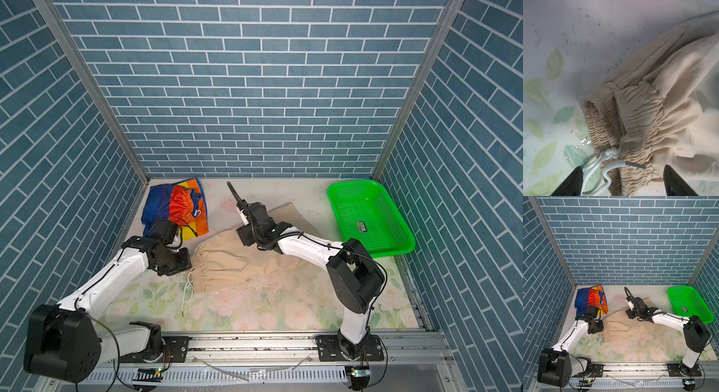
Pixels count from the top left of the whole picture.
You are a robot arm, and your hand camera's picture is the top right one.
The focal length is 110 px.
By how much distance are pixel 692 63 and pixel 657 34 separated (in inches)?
2.99

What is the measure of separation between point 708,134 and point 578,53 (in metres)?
0.21

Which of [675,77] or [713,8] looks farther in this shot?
[713,8]

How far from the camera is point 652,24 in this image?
0.15m

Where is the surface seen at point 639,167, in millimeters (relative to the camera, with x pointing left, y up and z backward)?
(-19, -66, -107)

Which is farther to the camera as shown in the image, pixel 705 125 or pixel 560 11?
pixel 705 125

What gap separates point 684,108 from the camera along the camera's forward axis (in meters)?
0.11

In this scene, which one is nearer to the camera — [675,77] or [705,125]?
[675,77]

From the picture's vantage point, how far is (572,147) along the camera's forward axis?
0.14 m

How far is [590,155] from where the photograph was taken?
0.484 feet

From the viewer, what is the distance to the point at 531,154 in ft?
0.41

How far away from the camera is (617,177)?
5.25 inches

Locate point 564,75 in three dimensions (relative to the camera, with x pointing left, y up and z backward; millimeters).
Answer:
(63, 23, -127)

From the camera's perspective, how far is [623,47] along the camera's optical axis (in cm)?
14.5

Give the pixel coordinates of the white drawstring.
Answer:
[614, 164]

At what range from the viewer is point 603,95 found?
0.12 meters

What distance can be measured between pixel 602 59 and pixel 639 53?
0.166 feet

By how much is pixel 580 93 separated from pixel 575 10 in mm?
83
